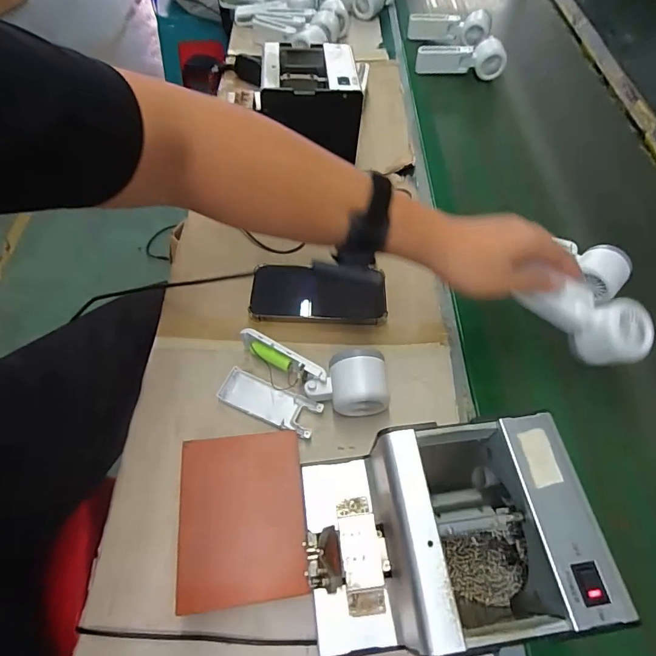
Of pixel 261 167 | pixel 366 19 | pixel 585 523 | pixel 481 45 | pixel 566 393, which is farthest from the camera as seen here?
pixel 366 19

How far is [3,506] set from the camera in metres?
0.513

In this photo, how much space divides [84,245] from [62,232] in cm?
9.1

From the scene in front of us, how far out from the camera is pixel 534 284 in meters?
0.392

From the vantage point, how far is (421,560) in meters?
0.244

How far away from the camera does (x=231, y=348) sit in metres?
0.479

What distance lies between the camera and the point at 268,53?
1.838 feet

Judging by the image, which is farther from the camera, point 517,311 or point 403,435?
point 517,311

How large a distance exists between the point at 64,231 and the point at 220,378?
5.151 ft

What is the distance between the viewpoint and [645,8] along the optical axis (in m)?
1.279

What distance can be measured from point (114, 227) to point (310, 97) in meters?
1.436

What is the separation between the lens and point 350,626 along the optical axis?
0.279 meters

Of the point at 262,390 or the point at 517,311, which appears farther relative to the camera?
the point at 517,311

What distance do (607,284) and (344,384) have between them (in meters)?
0.355

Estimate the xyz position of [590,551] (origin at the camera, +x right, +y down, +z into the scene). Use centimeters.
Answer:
(15.4, 13.1, 24.7)

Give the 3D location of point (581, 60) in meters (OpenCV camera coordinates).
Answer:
(0.577, -0.609, 0.957)

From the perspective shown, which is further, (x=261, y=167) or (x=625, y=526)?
(x=625, y=526)

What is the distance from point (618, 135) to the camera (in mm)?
796

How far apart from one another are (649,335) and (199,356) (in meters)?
0.464

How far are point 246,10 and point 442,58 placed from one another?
1.521ft

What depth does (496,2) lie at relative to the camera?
3.764 feet

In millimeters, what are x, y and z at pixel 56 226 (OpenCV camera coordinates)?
(-1061, -395, 1645)

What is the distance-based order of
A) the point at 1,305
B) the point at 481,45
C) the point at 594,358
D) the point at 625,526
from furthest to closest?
the point at 1,305 > the point at 481,45 > the point at 625,526 > the point at 594,358
